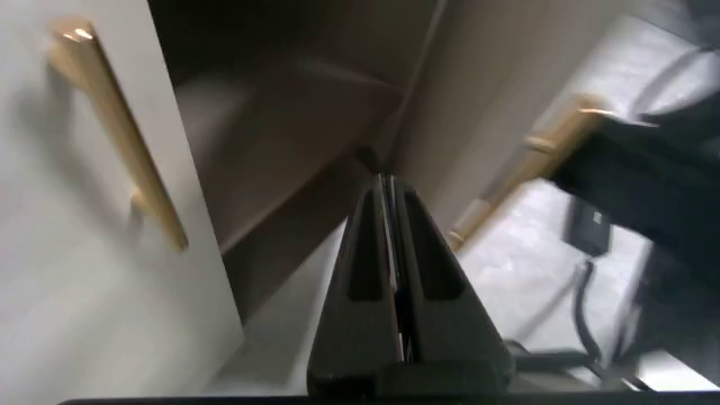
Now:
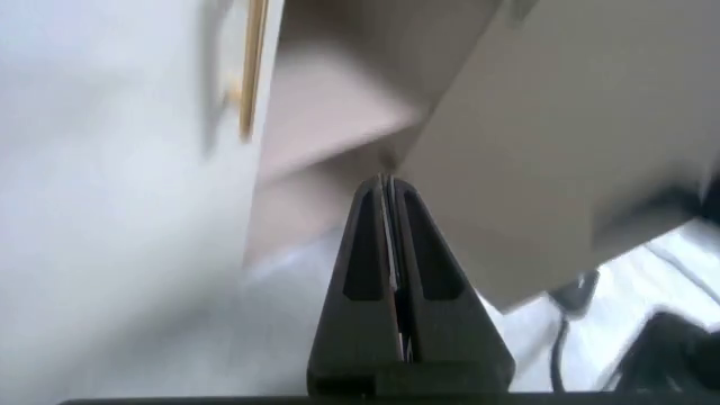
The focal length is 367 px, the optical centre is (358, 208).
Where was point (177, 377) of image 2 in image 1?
out of view
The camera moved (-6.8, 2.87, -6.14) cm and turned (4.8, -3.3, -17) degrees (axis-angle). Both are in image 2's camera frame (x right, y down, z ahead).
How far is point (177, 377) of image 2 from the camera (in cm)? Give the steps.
In image 1: out of view, so can't triangulate
Estimated depth ≈ 74.3 cm
